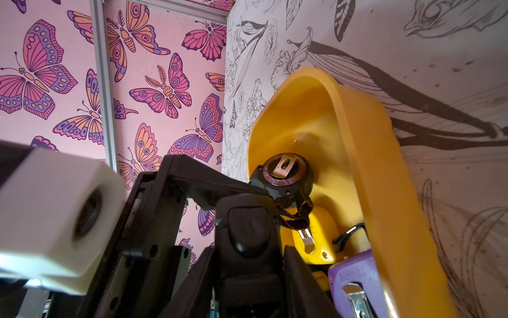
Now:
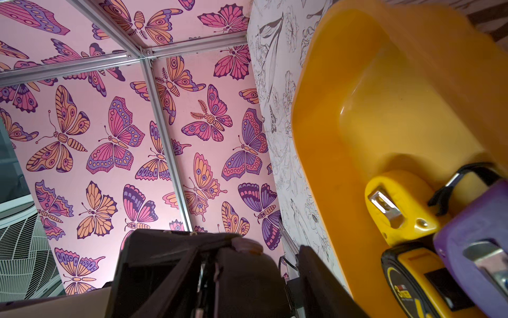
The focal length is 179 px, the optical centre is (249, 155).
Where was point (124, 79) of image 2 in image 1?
[59, 2]
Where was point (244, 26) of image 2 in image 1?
[227, 6]
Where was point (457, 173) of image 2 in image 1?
[355, 227]
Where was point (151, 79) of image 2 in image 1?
[101, 18]
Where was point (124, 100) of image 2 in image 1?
[54, 29]
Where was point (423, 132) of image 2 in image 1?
[344, 186]
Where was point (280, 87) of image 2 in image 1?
[247, 89]
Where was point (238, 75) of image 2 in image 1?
[209, 55]
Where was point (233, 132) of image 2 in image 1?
[190, 113]
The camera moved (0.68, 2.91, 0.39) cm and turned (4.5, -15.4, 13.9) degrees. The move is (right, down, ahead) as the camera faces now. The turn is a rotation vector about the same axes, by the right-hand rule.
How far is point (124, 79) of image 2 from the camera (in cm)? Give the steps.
In image 1: (59, 2)
Lens distortion: small, but non-square pixels can throw off triangulation
Depth by eye ≈ 67.3 cm
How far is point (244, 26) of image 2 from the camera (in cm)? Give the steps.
In image 1: (227, 6)
Lens distortion: small, but non-square pixels can throw off triangulation
Depth by eye ≈ 65.2 cm
